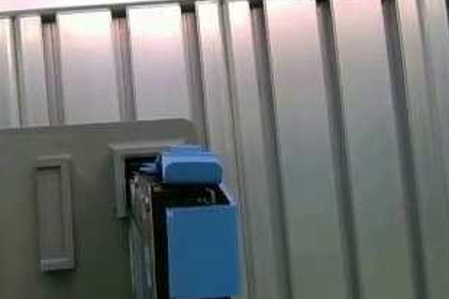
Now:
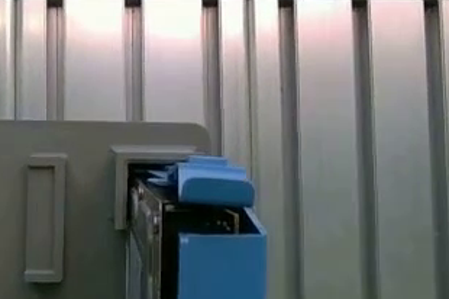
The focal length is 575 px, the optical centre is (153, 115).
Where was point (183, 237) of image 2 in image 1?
[168, 211]
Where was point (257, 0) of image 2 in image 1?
[230, 4]
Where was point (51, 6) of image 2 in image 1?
[45, 22]
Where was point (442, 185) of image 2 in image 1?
[408, 157]
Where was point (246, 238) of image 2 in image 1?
[220, 208]
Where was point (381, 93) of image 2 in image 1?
[348, 79]
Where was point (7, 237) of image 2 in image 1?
[23, 232]
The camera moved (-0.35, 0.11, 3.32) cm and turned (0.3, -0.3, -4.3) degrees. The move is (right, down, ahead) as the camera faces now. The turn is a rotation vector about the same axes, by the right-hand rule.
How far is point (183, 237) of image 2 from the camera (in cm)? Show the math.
Match in image 1: (168, 211)
Lens distortion: small
Without the rotation = (168, 211) rotated by (-0.3, 0.3, 4.3) degrees = (164, 215)
Disparity in y = 215 − 237 = -22 px
Pixels from centre = 215 − 115 = 100 px
Depth = (focal length × move down − pixels from centre × move ahead) / disparity = (575 × 0.11 − 100 × 3.32) / (-22) = (63.25 − 332) / (-22) = -268.75 / (-22) = 12.2 cm
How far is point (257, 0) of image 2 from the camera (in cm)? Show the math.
Match in image 1: (230, 4)
Lens distortion: small
Without the rotation = (230, 4) rotated by (-0.3, 0.3, 4.3) degrees = (241, 13)
Disparity in x = 241 − 257 = -16 px
Pixels from centre = 241 − 153 = 88 px
Depth = (focal length × move right − pixels from centre × move ahead) / disparity = (575 × (-0.35) − 88 × 3.32) / (-16) = (-201.25 − 292.16) / (-16) = -493.41 / (-16) = 30.8 cm
